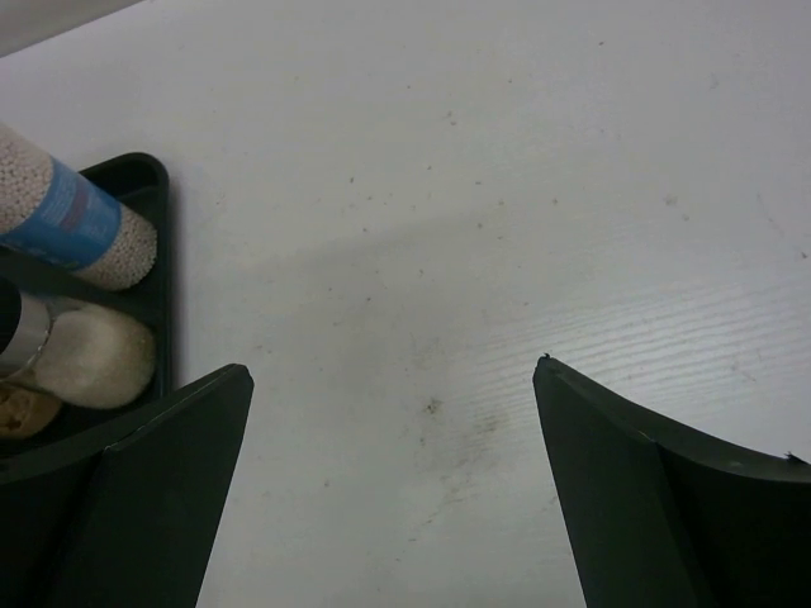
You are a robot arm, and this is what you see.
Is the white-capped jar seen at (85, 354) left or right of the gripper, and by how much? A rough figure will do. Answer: Approximately 18 centimetres left.
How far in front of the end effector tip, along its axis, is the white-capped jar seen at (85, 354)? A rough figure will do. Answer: It's 8 centimetres.
